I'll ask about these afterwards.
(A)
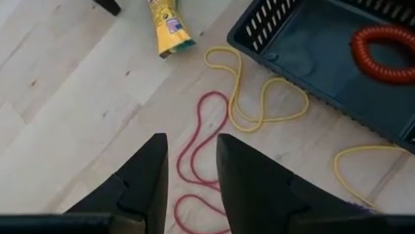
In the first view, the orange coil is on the right.
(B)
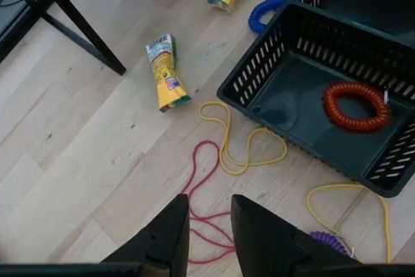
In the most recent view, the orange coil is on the right.
